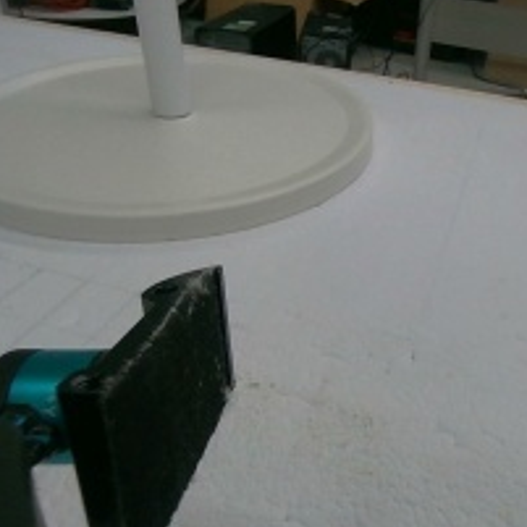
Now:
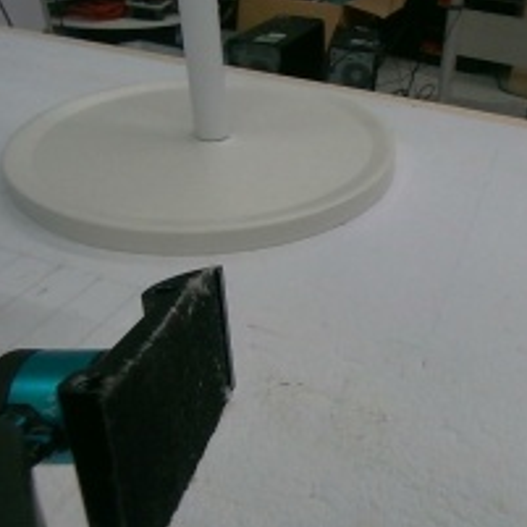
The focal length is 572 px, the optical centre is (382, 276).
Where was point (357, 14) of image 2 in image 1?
[329, 1]
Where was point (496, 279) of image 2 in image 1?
[489, 260]
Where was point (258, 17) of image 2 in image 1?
[227, 4]
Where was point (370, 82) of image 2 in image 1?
[345, 67]
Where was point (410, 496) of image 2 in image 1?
[403, 513]
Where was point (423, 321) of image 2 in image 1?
[410, 308]
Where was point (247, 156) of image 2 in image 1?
[210, 133]
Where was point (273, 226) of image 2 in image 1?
[240, 208]
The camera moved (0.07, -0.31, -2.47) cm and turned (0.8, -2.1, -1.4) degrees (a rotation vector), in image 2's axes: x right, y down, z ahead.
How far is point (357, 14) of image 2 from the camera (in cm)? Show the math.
Same point in image 1: (329, 1)
Lens distortion: small
Without the rotation = (329, 1) rotated by (-0.8, 2.1, 1.4) degrees = (357, 10)
Shift in y = 10 − 14 = -4 px, too small to triangulate
Estimated depth ≈ 240.0 cm
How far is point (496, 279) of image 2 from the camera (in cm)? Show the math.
Same point in image 1: (489, 260)
Lens distortion: small
Without the rotation = (489, 260) rotated by (-0.8, 2.1, 1.4) degrees = (511, 271)
Shift in x = 511 − 496 = 15 px
Pixels from centre = 511 − 382 = 129 px
Depth = (focal length × move right − pixels from centre × move ahead) / shift = (572 × 0.07 − 129 × (-2.47)) / 15 = (40.04 − (-318.63)) / 15 = 358.67 / 15 = 23.9 cm
